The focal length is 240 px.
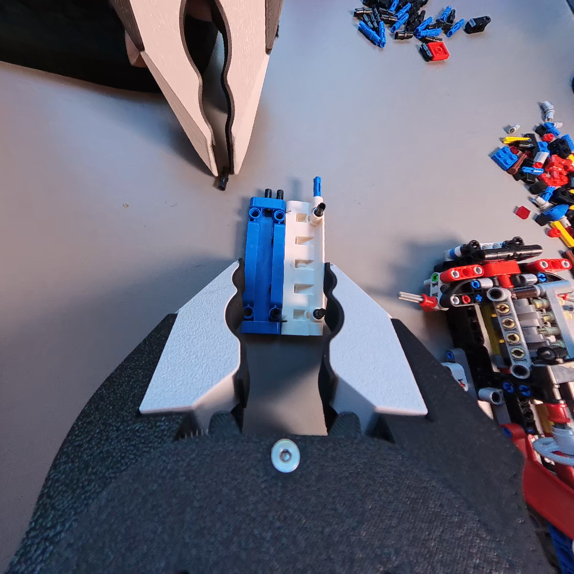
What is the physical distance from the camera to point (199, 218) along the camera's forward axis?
0.16 meters

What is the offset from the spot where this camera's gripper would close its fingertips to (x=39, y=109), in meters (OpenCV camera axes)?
(-0.165, -0.104, 0.008)

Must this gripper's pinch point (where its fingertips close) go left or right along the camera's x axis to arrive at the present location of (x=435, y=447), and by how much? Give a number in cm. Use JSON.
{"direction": "right", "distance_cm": 3.4}

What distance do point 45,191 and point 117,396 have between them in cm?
16.1

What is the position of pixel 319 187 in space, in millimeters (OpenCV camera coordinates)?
(21, -65, 159)

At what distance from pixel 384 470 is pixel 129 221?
17.6 cm

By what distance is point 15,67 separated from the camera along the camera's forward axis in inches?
6.46

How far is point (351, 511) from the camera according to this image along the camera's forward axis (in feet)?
0.14

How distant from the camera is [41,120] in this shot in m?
0.16

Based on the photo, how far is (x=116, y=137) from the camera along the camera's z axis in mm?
163

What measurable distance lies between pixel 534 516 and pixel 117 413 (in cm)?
19.1

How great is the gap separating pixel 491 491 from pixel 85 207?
0.21m

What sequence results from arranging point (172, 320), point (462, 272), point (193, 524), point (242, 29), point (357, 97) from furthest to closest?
1. point (357, 97)
2. point (462, 272)
3. point (242, 29)
4. point (172, 320)
5. point (193, 524)

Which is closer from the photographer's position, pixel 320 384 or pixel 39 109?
pixel 320 384

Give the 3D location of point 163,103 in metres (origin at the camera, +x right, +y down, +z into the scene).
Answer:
(-0.089, -0.132, 0.174)

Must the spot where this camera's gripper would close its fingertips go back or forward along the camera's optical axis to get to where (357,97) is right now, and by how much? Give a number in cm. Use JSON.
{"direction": "forward", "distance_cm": 4.7}

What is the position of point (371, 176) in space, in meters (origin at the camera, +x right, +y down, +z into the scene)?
(0.065, -0.085, 0.184)

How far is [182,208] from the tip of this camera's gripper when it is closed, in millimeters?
78

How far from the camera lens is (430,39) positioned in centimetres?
22.2

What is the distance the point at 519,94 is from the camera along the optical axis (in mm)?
226

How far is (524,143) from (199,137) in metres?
0.26

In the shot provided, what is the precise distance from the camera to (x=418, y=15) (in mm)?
226

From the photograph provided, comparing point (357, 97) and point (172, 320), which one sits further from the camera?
point (357, 97)

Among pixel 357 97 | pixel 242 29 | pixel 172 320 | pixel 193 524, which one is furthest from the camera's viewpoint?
pixel 357 97

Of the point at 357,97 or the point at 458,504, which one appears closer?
the point at 458,504

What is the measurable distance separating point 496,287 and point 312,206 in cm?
11.4

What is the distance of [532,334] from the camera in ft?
0.43
